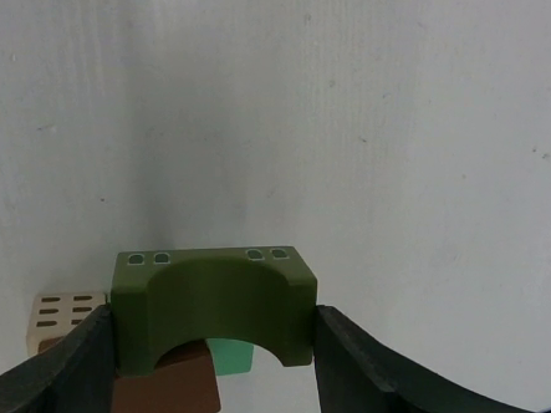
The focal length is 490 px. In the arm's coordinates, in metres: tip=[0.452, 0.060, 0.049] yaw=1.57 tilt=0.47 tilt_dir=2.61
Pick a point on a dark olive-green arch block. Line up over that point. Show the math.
Dark olive-green arch block: at (253, 295)
Spot straight below the gripper: (214, 289)
Offset right in the image ≈ 0.011 m
Offset up in the image ≈ 0.000 m
Image right, in the arm's axes = (cos(yaw), sin(yaw)) = (cos(1.57), sin(1.57)) = (0.001, 1.000)
Image up, in the arm's axes = (-sin(yaw), cos(yaw)) = (-1.000, 0.001)
Move = offset right × image right + offset up × image up = 0.011 × (0.001, 1.000) + 0.000 × (-1.000, 0.001) = (0.000, 0.011) m
Goal = tip + move = (0.452, 0.060) + (0.000, 0.011) = (0.452, 0.071) m
Length of the move = √(0.000² + 0.011²) = 0.011 m
Already lined up (within 0.02 m)? 0.011 < 0.02, so yes
